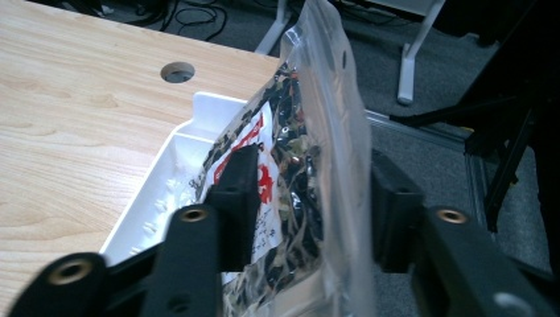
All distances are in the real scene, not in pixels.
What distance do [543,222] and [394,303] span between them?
641 mm

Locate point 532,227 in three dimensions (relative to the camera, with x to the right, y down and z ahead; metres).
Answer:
(0.876, 0.240, 0.985)

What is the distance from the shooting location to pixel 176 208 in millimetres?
296

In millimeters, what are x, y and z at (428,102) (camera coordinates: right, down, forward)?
(691, -259, 1324)

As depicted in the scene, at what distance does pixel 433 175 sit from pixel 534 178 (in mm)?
405

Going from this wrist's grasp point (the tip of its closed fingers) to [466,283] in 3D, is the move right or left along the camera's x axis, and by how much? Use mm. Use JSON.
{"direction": "right", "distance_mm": 24}

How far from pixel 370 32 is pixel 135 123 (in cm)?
157.1

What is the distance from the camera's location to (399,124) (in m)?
1.206

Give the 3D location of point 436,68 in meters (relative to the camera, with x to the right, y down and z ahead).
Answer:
(0.815, -0.469, 1.481)

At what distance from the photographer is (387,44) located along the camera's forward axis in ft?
5.124

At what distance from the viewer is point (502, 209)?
1016mm

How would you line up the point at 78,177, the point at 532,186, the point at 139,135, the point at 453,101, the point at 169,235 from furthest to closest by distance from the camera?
1. the point at 453,101
2. the point at 532,186
3. the point at 139,135
4. the point at 78,177
5. the point at 169,235

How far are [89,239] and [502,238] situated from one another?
1168mm

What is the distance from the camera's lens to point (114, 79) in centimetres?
40.4

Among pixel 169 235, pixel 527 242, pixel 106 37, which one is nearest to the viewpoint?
pixel 169 235

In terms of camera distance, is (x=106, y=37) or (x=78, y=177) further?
(x=106, y=37)

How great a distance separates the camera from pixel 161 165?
283 mm

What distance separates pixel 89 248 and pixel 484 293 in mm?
321

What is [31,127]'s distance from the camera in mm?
347

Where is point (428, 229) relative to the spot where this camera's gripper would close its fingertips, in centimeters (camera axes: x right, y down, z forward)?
(2.7, 1.0, -4.4)

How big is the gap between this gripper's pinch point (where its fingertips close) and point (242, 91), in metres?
0.324

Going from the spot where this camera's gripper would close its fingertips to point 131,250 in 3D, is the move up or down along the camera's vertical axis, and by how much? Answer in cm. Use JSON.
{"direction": "down", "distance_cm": 7.6}

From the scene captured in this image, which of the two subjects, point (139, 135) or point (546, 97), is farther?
point (546, 97)

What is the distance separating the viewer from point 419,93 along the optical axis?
1.357 m

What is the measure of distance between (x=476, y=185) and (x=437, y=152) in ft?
0.586

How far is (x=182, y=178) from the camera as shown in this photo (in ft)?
1.008

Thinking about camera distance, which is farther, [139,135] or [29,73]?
[29,73]
